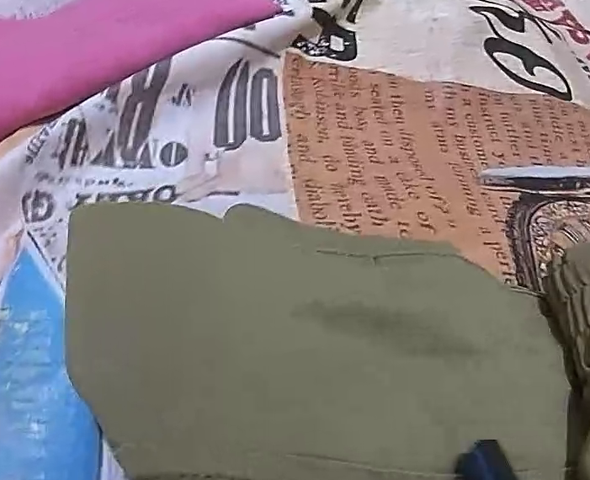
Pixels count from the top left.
> Determine whether point (81, 392) is positioned at a distance of less than 30 centimetres from the camera. True or false?
True.
> Determine whether point (555, 141) is positioned at a distance of less than 60 centimetres from the camera. True or false?
True.
> Determine whether point (449, 24) is positioned at a distance of less than 20 centimetres from the camera. True or false?
False.
> Determine whether point (461, 456) is positioned at a distance of less than 30 centimetres from the camera. True or false?
True.
> Determine whether point (140, 66) is positioned at a distance of less than 40 centimetres from the camera. True or false?
True.
> Determine whether point (511, 475) is positioned at a distance of less than 6 centimetres from the camera. True or false?
False.
> Estimate how far from the lens point (353, 150) is. (in centimetres)
Roughly 22.3 centimetres.
